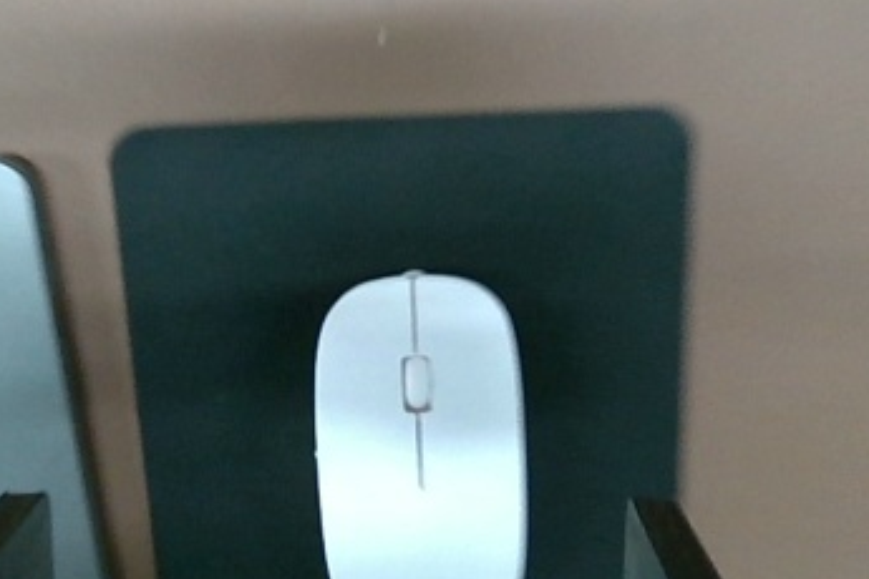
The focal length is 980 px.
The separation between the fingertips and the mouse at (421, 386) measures 10.8 centimeters.
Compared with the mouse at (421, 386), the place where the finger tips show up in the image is lower.
